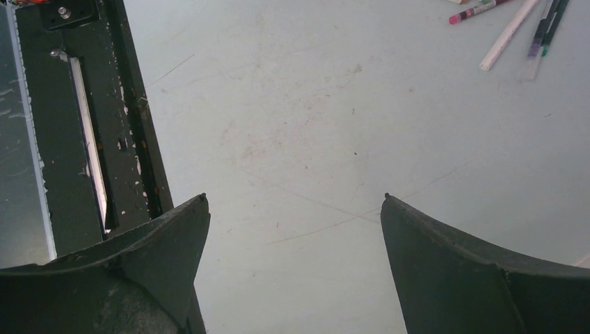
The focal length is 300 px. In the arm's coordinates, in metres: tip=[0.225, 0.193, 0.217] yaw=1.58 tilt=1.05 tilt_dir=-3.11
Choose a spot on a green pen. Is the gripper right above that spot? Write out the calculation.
Green pen: pixel (545, 40)
Where the gripper would land: (301, 209)
Error right in the image: about 0.301 m
Error up in the image: about 0.205 m
Image right, in the arm's axes = (cos(yaw), sin(yaw)) = (cos(1.58), sin(1.58)) = (-0.009, 1.000)
Image up, in the arm's axes = (-sin(yaw), cos(yaw)) = (-1.000, -0.009)
Move = error right * image right + error up * image up = 0.301 * (-0.009, 1.000) + 0.205 * (-1.000, -0.009) = (-0.208, 0.299) m
New position = tip + move = (0.225, 0.193) + (-0.208, 0.299) = (0.017, 0.492) m
Distance to move = sqrt((-0.208)^2 + 0.299^2) = 0.364 m
Lined up (within 0.02 m)? 0.364 >= 0.02, so no
